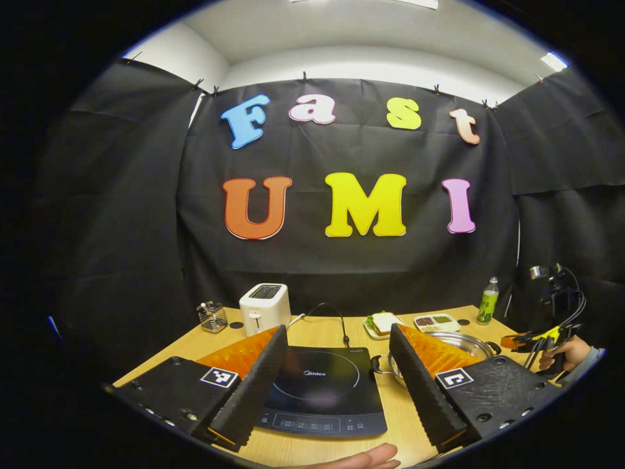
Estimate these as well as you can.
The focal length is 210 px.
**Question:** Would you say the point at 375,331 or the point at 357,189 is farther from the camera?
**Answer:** the point at 357,189

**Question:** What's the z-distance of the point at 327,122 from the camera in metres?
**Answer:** 0.864 m

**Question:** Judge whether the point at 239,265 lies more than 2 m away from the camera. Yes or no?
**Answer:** no

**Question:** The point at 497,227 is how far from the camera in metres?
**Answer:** 0.796 m

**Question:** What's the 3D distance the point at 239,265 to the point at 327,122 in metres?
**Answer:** 0.851 m

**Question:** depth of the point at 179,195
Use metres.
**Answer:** 0.871 m

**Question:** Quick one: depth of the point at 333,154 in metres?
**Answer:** 0.864 m

